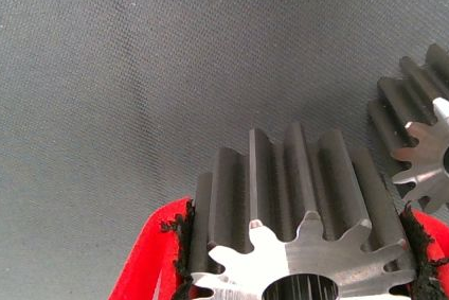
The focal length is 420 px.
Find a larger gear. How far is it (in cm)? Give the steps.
Location: (298, 223)
Endpoints: (193, 239), (405, 239)
Span in pixels = 405 − 193 = 212 px
Actual span ≈ 4.1 cm
Distance = focal length × actual span / span in pixels = 420 × 4.1 / 212 = 8.1 cm
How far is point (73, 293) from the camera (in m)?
0.17
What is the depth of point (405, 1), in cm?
11.1
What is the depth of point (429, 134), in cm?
10.2
